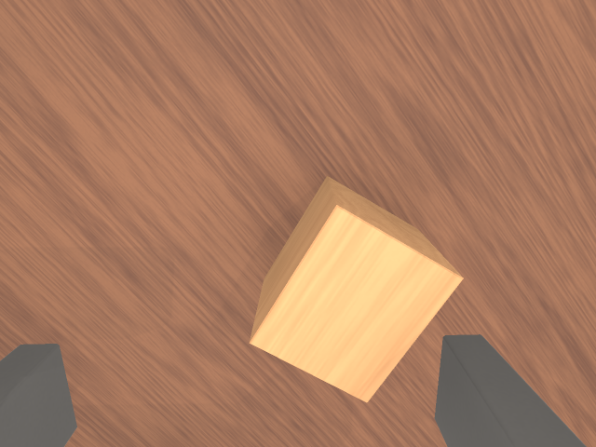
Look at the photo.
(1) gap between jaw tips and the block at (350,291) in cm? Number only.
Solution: 3.1
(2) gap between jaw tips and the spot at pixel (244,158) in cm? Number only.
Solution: 6.6
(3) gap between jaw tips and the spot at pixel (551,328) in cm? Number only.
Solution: 11.0
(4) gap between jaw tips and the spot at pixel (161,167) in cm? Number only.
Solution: 7.2
